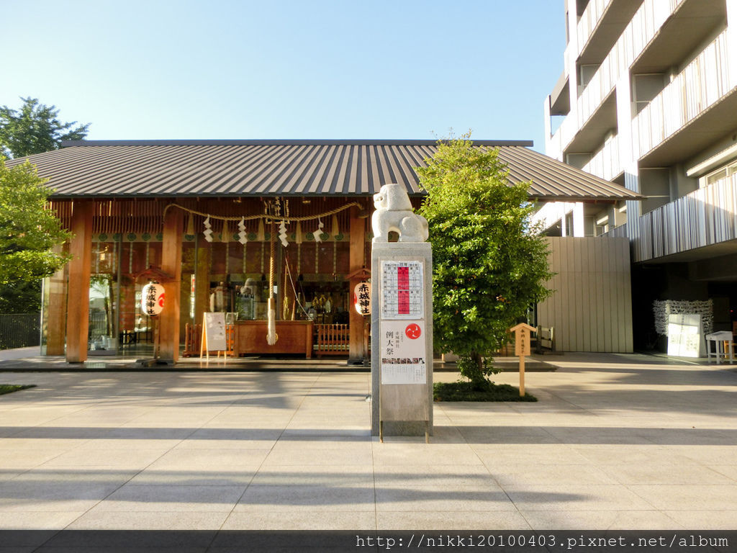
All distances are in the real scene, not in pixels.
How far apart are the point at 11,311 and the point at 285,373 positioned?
2281 centimetres

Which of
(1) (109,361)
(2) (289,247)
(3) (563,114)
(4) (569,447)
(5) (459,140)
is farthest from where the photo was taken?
(3) (563,114)

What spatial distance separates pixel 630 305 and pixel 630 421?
12.3 metres

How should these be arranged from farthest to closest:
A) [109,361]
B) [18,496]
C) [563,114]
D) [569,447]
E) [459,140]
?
[563,114] > [109,361] > [459,140] > [569,447] > [18,496]

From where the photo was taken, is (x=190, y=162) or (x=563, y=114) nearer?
(x=190, y=162)

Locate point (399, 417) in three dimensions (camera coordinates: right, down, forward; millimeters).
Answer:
(412, 1904, 6398)

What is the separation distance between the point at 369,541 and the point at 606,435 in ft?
14.9

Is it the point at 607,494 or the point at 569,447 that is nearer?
the point at 607,494

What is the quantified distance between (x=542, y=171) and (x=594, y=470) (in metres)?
12.1

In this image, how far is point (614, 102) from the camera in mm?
20531

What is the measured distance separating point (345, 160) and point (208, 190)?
18.5 ft

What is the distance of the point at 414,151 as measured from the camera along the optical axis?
60.7 ft

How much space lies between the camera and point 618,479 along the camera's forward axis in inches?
194

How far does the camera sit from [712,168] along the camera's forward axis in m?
16.4

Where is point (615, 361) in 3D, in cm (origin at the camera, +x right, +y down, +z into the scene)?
(815, 279, 1568)

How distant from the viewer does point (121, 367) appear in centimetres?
1316

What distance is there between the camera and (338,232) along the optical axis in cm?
1497

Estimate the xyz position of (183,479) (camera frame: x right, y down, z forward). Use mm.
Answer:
(-1893, 2085, 4875)

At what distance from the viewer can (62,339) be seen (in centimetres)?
1579

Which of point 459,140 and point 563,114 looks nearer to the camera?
point 459,140

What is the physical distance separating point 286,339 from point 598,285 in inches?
477

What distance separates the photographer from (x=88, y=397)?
9.44 meters

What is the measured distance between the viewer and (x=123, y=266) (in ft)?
55.2
